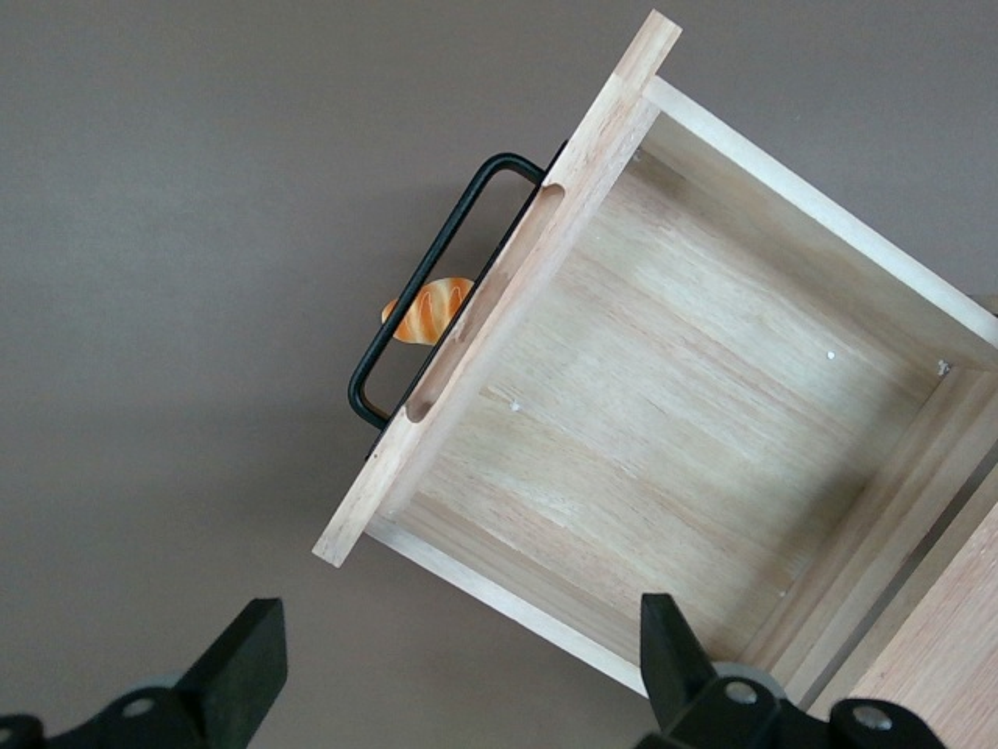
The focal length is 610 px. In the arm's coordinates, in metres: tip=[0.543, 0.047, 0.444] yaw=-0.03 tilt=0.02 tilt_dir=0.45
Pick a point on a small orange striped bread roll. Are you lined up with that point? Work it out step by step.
Small orange striped bread roll: pixel (438, 300)
Going straight down, the gripper lands at: (477, 406)
Gap right in the image ~ -0.037 m
Gap up in the image ~ 0.066 m
Image right, in the arm's axes = (cos(yaw), sin(yaw)) = (cos(-0.03), sin(-0.03)) = (1.000, -0.030)
Image up, in the arm's axes = (-sin(yaw), cos(yaw)) = (0.030, 1.000)
Move = gap right * image right + gap up * image up = -0.037 * (1.000, -0.030) + 0.066 * (0.030, 1.000) = (-0.035, 0.067) m
Goal = tip + move = (0.543, 0.047) + (-0.035, 0.067) = (0.508, 0.114) m
Distance to move = sqrt((-0.035)**2 + 0.067**2) = 0.076 m
Lined up (within 0.02 m)? 0.076 >= 0.02, so no
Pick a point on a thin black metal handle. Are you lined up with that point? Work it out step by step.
Thin black metal handle: pixel (504, 163)
Going straight down, the gripper lands at: (477, 406)
Gap right in the image ~ 0.020 m
Gap up in the image ~ 0.147 m
Image right, in the arm's axes = (cos(yaw), sin(yaw)) = (cos(-0.03), sin(-0.03)) = (1.000, -0.030)
Image up, in the arm's axes = (-sin(yaw), cos(yaw)) = (0.030, 1.000)
Move = gap right * image right + gap up * image up = 0.020 * (1.000, -0.030) + 0.147 * (0.030, 1.000) = (0.024, 0.146) m
Goal = tip + move = (0.543, 0.047) + (0.024, 0.146) = (0.567, 0.193) m
Distance to move = sqrt(0.024**2 + 0.146**2) = 0.148 m
Lined up (within 0.02 m)? 0.148 >= 0.02, so no
